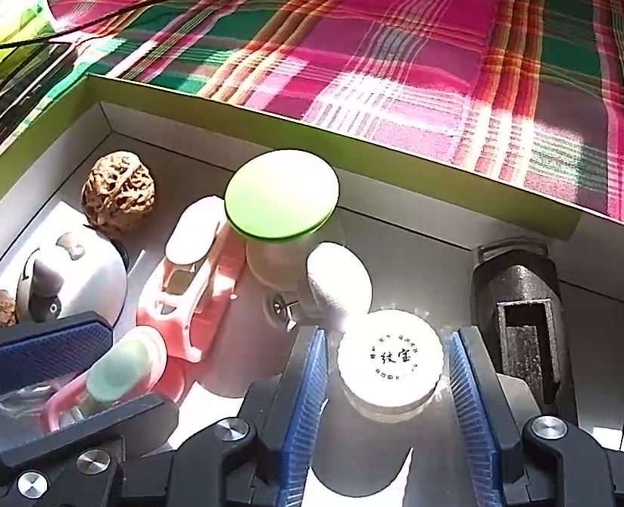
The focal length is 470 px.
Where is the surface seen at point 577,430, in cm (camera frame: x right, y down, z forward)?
(4.8, 3.4, 7.2)

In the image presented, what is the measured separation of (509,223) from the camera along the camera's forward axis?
129 millimetres

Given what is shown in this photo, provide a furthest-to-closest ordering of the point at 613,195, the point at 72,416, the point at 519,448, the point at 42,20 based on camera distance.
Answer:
the point at 42,20 > the point at 613,195 > the point at 72,416 > the point at 519,448

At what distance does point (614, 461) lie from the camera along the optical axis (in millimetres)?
67

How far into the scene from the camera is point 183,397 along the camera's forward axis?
0.439 ft

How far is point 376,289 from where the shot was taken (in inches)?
5.78

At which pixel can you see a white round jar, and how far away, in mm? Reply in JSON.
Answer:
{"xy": [391, 367], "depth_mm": 113}

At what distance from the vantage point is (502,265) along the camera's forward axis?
123mm

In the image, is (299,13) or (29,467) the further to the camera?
(299,13)

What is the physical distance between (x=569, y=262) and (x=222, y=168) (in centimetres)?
13.4

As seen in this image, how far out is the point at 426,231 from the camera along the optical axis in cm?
15.1

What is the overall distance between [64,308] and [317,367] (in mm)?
86

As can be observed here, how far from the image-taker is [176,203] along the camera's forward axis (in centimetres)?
17.8

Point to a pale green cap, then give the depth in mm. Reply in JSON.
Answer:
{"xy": [126, 371], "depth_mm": 117}

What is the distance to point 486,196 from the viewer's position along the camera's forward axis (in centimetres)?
12.8

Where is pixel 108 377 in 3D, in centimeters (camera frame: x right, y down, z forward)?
(-5.6, 3.4, 11.6)

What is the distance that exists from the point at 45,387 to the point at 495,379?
0.131 metres

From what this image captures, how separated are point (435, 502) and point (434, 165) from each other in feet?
0.312
